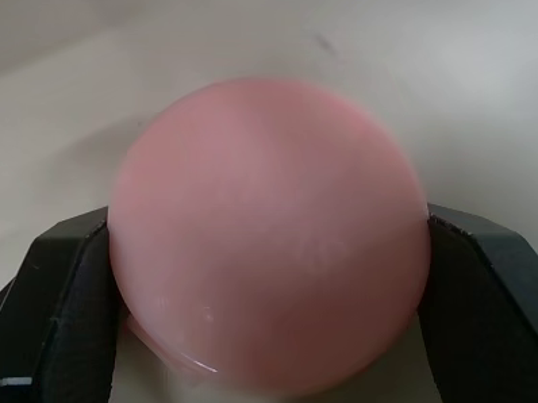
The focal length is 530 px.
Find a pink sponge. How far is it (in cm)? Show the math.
Pixel: (269, 210)
Endpoints: (112, 198), (427, 272)
Apparent size = √((427 - 112)² + (272 - 198)²) = 324 px
True size ≈ 5.4 cm
Distance = focal length · true size / apparent size = 530 · 5.4 / 324 = 8.8 cm
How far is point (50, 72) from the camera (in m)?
0.127
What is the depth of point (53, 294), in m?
0.070
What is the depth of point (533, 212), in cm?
10.4
